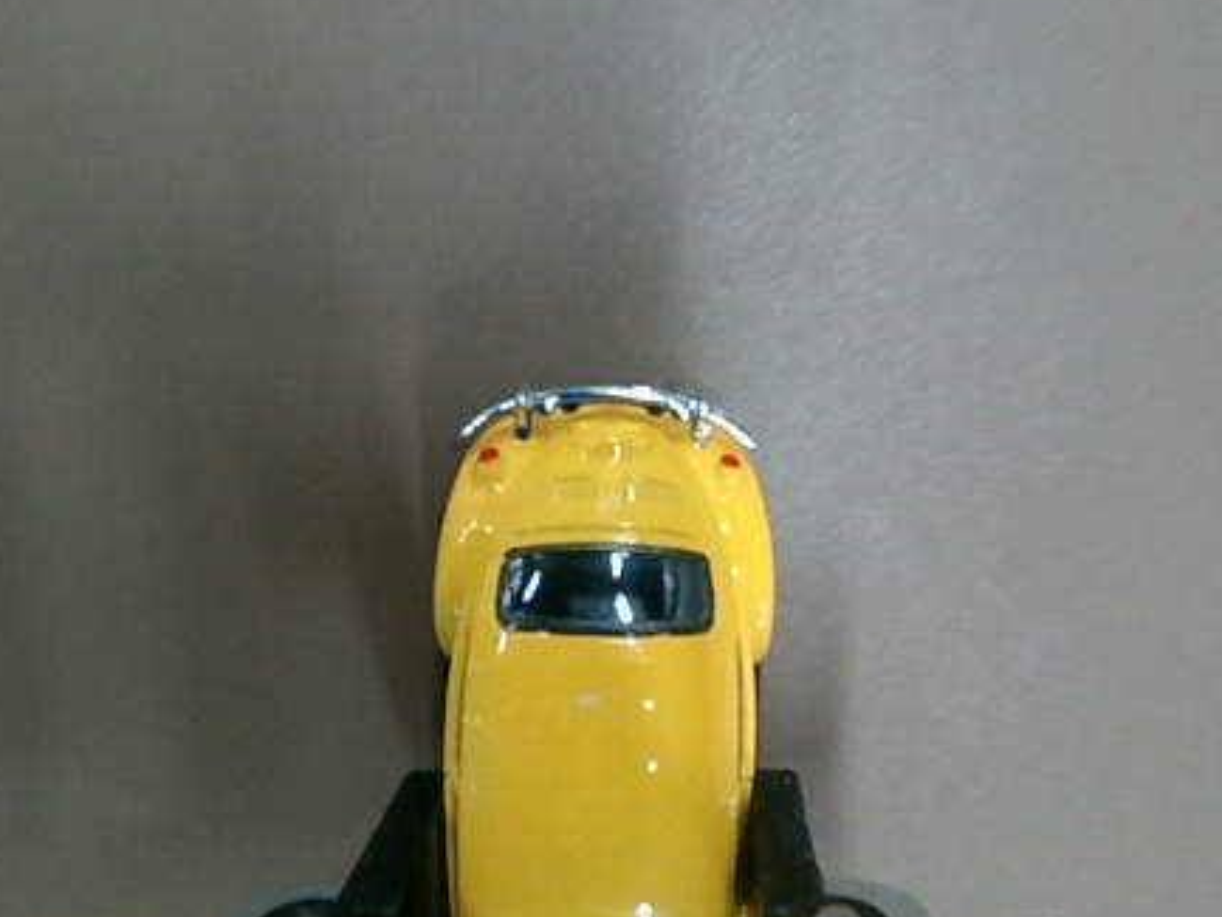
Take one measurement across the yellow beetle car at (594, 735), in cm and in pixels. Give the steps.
True span ≈ 3.8 cm
Edge pixels: (447, 733), (754, 739)
Span in pixels = √((754 − 447)² + (739 − 733)²) = 307 px
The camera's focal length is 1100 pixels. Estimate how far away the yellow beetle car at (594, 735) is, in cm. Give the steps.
Distance = focal length × true span / span in pixels = 1100 × 3.8 / 307 = 13.6 cm
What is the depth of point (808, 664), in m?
0.169
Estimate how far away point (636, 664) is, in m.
0.131
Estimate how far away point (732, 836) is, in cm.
13.4
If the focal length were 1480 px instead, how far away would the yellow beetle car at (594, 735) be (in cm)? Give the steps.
Distance = focal length × true span / span in pixels = 1480 × 3.8 / 307 = 18.3 cm
